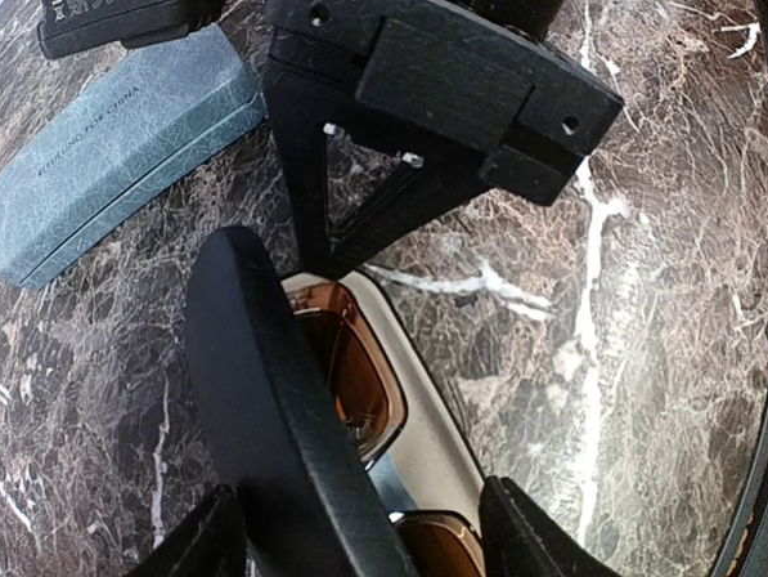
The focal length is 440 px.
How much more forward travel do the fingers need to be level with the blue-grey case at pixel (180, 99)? 11.7 cm.
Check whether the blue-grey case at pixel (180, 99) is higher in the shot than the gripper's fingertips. Yes.
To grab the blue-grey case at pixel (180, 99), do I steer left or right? Left.
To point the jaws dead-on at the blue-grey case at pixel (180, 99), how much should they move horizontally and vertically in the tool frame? 7.6 cm to the left; 8.4 cm up.
